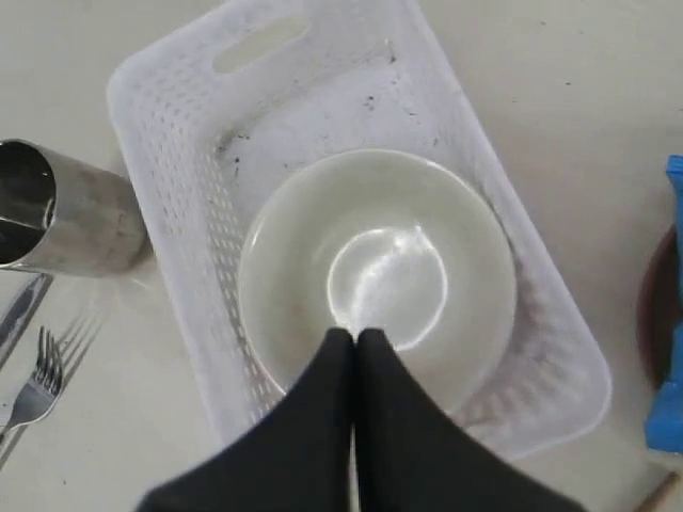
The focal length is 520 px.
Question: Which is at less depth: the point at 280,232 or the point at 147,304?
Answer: the point at 280,232

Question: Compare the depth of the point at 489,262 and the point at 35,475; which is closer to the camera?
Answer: the point at 489,262

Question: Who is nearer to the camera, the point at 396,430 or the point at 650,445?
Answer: the point at 396,430

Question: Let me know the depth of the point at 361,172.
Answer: about 26.2 centimetres

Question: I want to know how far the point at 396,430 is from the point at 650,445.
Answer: about 20.8 centimetres

